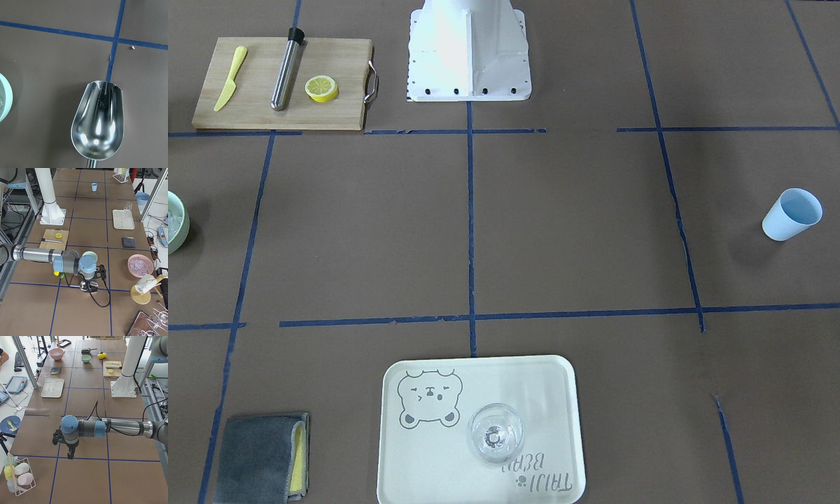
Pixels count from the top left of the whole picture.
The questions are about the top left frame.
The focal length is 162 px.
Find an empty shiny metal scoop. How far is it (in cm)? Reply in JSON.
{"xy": [97, 121], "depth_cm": 31.2}
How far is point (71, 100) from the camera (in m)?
0.348
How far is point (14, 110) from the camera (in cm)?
36.3
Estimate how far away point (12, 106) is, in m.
0.364
